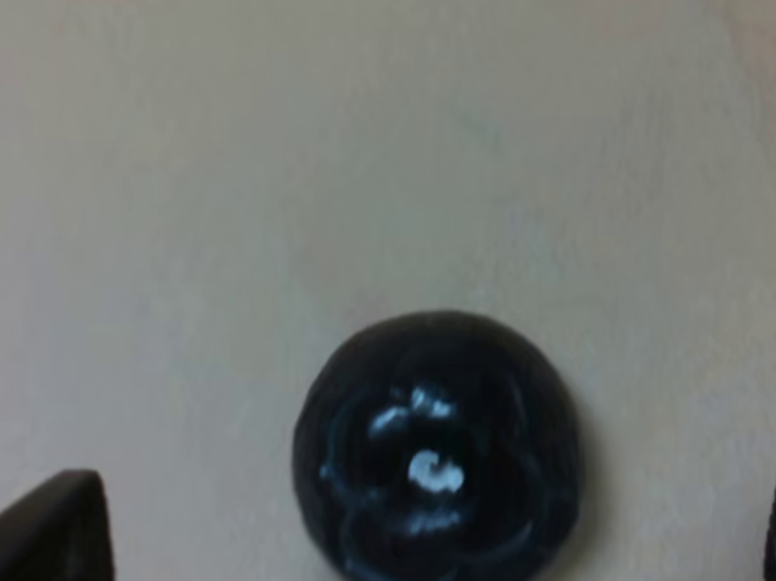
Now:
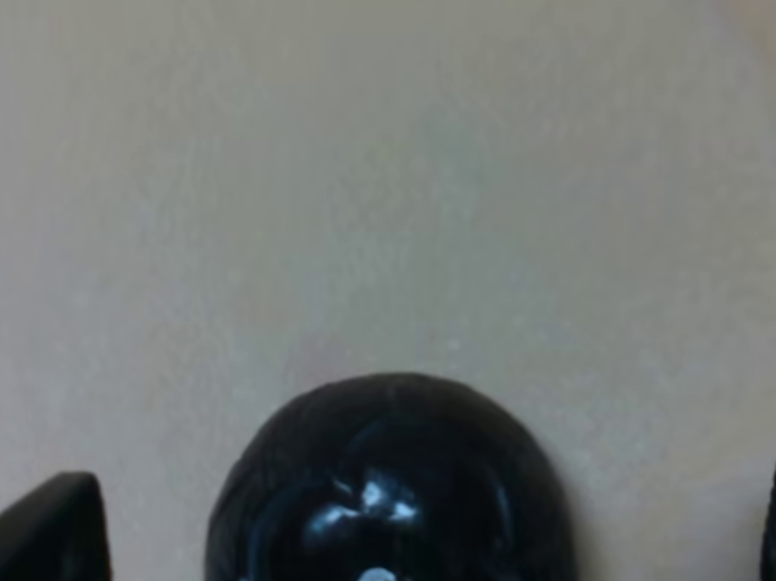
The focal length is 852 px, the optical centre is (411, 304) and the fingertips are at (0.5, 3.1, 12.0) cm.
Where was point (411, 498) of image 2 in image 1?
[447, 397]
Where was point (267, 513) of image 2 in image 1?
[339, 417]
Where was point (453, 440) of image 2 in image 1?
[479, 353]
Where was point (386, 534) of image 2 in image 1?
[430, 425]
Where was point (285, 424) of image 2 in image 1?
[349, 351]
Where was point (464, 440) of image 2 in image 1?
[487, 353]
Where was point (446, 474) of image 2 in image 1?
[474, 378]
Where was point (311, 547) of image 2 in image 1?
[374, 438]
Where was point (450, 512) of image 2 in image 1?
[478, 407]
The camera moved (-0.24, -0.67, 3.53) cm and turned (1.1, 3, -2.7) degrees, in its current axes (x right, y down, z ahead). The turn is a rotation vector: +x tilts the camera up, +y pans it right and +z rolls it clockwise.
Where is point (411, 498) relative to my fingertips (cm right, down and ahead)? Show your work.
In image 1: (447, 397)
Lens distortion: small
With the camera's turn undone = (447, 397) rotated by (-1.1, -3, 2.7) degrees = (398, 414)
Shift in y = 414 - 498 = -84 px
Pixels from centre = 414 - 304 = 110 px
Depth = (focal length * move down - pixels from centre * move ahead) / shift = (852 * (-0.67) - 110 * 3.53) / (-84) = (-570.84 - 388.3) / (-84) = -959.14 / (-84) = 11.4 cm
Right of the camera = (x - centre x) * depth / focal length = (411 - 411) * 11.4 / 852 = 0.0 cm
Down from the camera = (y - centre y) * depth / focal length = (498 - 304) * 11.4 / 852 = 2.6 cm
From the fingertips = (right, down, depth) - fingertips = (0.0, 2.6, 11.4) - (0.5, 3.1, 12.0) = (-0.5, -0.5, -0.6) cm
Is that point where the fingertips would close? yes
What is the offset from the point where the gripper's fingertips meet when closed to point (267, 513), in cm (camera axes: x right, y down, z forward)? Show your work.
In image 1: (339, 417)
Lens distortion: small
With the camera's turn undone = (339, 417) rotated by (-1.1, -3, 2.7) degrees = (288, 430)
Shift in y = 430 - 513 = -83 px
Pixels from centre = 430 - 304 = 126 px
Depth = (focal length * move down - pixels from centre * move ahead) / shift = (852 * (-0.67) - 126 * 3.53) / (-83) = (-570.84 - 444.78) / (-83) = -1015.62 / (-83) = 12.2 cm
Right of the camera = (x - centre x) * depth / focal length = (267 - 411) * 12.2 / 852 = -2.1 cm
Down from the camera = (y - centre y) * depth / focal length = (513 - 304) * 12.2 / 852 = 3.0 cm
From the fingertips = (right, down, depth) - fingertips = (-2.1, 3.0, 12.2) - (0.5, 3.1, 12.0) = (-2.6, -0.1, 0.2) cm
Is that point where the fingertips would close? maybe
